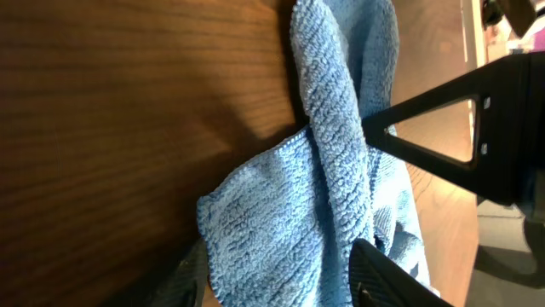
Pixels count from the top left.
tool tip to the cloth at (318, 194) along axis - 0.046 m
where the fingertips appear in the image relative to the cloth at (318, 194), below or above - below
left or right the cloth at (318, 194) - right
